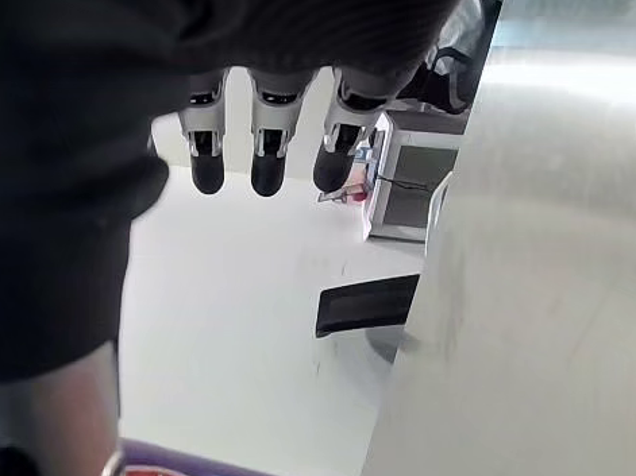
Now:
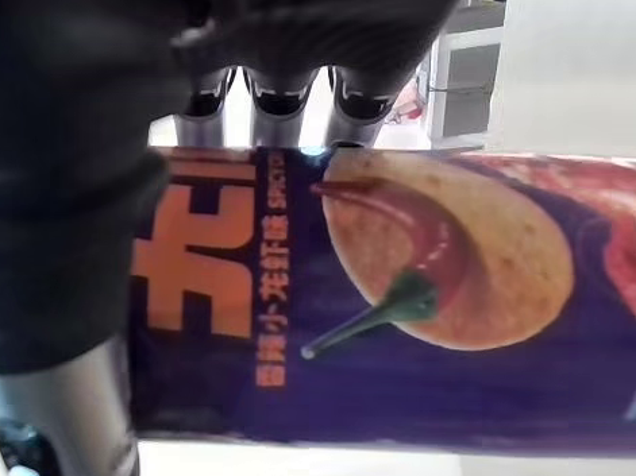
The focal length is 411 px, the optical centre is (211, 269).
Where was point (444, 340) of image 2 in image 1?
out of view
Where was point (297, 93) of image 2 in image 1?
on the gripper
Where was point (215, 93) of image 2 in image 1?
on the gripper
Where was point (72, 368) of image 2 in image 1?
on the gripper
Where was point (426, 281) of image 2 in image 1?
out of view
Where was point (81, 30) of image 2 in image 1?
on the gripper
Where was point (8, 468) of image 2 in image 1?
on the gripper
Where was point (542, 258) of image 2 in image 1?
out of view
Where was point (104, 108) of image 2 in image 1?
on the gripper
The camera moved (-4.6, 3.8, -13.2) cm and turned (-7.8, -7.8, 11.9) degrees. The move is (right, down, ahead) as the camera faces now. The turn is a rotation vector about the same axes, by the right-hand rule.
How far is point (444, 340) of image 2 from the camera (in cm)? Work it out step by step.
In image 1: out of view, so can't triangulate
Estimated depth: about 8.5 cm
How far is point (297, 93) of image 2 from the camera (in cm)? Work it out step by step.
In image 1: it moves with the camera, so can't triangulate
Estimated depth: about 11.1 cm
